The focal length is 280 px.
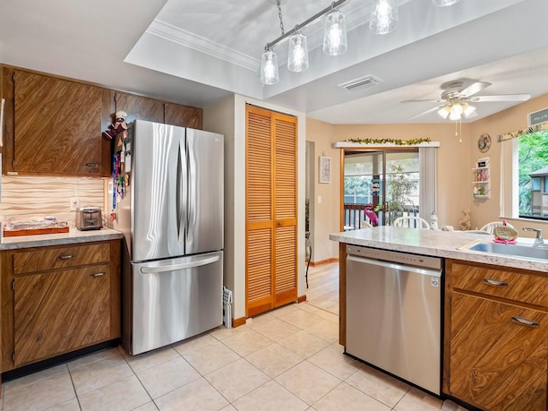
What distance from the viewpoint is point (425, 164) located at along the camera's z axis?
213 inches

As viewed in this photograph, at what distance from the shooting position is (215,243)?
2694 millimetres

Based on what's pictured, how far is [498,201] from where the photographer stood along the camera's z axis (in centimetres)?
471

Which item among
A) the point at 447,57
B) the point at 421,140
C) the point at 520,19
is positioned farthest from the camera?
the point at 421,140

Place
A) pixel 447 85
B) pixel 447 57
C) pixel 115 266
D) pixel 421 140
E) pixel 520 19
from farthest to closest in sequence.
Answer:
pixel 421 140 → pixel 447 85 → pixel 115 266 → pixel 447 57 → pixel 520 19

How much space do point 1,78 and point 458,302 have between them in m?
3.53

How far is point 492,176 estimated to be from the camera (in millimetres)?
4820

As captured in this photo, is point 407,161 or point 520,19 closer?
point 520,19

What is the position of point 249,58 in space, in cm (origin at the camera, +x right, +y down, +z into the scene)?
(-23, -139, 268)

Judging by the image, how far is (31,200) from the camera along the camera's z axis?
2537 mm

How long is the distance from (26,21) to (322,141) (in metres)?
4.26

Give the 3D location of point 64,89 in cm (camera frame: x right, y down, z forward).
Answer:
(-174, -96, 237)

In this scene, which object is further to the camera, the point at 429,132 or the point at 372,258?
the point at 429,132

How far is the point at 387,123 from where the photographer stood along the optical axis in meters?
5.34

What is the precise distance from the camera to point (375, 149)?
17.9 ft

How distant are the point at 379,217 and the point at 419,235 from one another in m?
3.59

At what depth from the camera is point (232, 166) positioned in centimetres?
279

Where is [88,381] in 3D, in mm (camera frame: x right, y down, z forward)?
(-1287, 1221, 1986)

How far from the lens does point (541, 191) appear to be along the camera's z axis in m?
4.20

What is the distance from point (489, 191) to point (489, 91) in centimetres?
188

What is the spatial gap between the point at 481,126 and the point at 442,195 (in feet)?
4.49

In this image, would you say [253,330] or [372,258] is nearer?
[372,258]

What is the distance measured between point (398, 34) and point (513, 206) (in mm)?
4197
